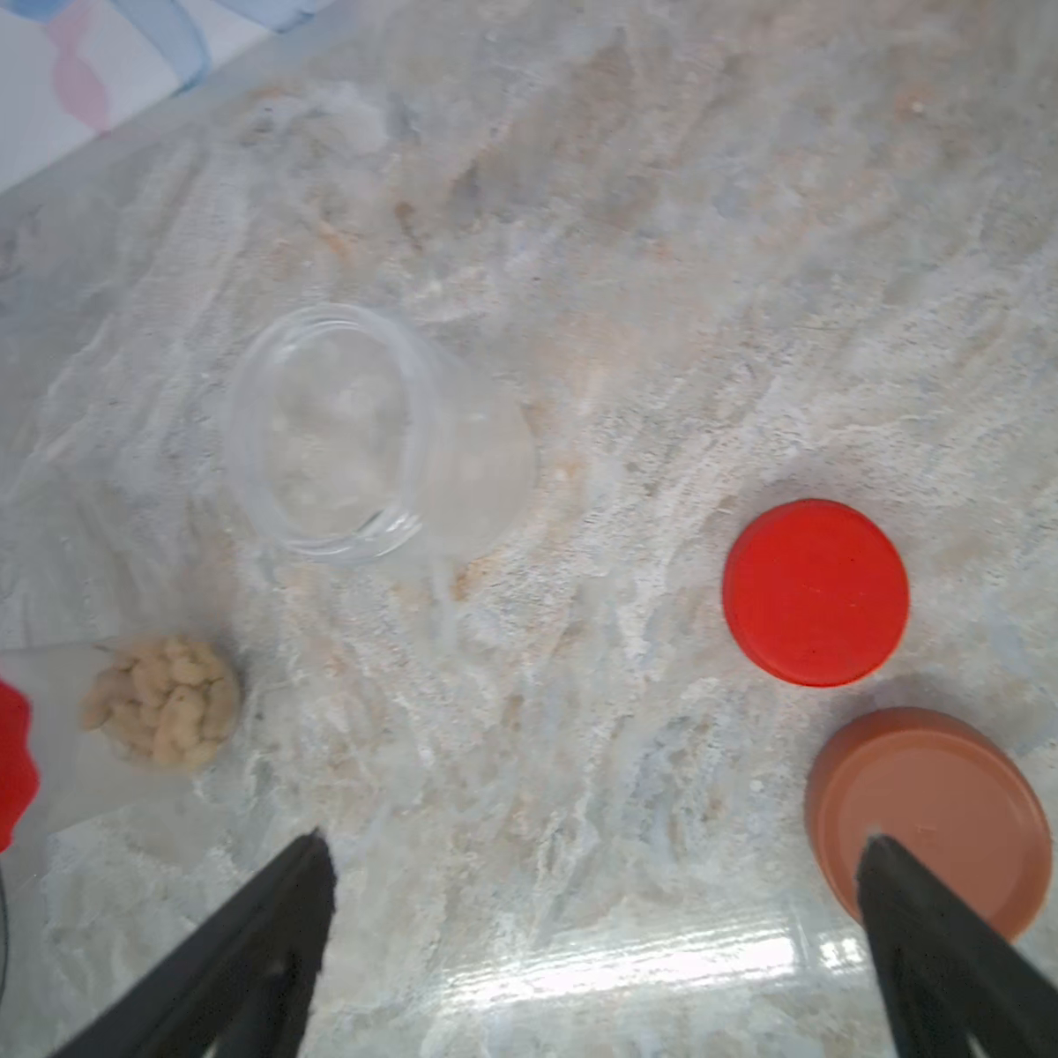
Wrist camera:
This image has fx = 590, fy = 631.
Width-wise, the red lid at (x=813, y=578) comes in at 3 inches.
